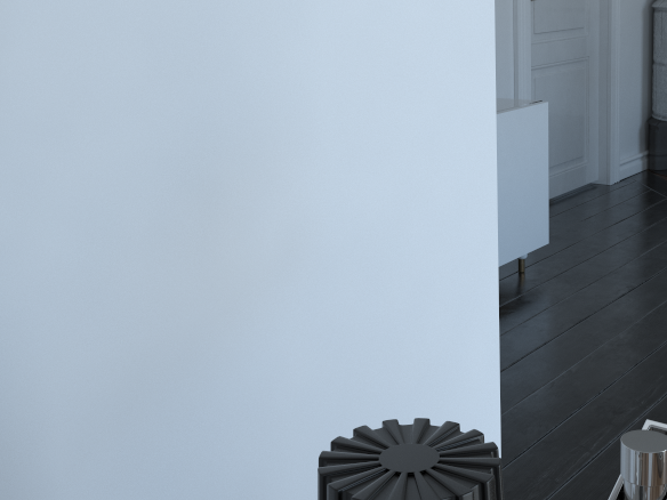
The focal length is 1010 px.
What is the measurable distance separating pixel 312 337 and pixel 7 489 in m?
0.18

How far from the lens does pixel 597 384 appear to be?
3.12 metres

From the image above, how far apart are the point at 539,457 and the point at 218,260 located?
235 cm

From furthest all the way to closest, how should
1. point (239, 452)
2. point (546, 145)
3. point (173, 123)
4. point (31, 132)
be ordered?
point (546, 145) > point (239, 452) > point (173, 123) > point (31, 132)

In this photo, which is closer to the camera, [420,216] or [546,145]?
[420,216]

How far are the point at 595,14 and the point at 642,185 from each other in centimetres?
105

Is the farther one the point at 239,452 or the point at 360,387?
the point at 360,387

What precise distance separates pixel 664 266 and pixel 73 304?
4109mm

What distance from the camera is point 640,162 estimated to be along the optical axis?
613 cm

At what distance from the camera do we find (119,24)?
16.8 inches

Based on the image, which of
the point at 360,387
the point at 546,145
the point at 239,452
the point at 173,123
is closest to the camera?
the point at 173,123

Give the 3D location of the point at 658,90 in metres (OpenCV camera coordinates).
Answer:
(2.00, -0.98, 5.99)

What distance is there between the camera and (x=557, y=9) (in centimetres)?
525

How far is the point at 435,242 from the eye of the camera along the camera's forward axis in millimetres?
623

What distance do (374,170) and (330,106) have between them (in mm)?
53

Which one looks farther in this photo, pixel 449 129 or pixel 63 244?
pixel 449 129

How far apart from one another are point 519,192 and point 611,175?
205 cm

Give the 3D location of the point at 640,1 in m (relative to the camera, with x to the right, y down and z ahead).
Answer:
(1.86, -1.51, 5.89)

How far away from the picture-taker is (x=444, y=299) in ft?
2.10

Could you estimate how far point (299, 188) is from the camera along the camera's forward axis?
0.52m

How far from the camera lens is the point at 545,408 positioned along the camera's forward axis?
9.77 ft

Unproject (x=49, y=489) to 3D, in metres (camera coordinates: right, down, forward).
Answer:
(-0.12, 0.10, 0.44)

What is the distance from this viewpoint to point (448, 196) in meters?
0.63
